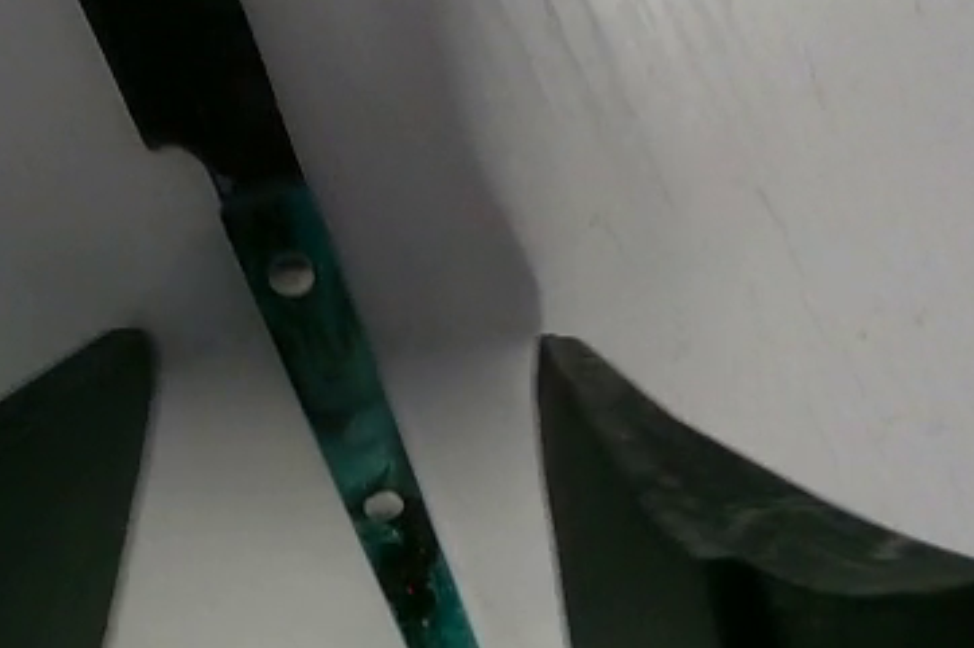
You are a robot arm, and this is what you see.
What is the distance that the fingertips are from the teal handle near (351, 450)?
1.8 centimeters
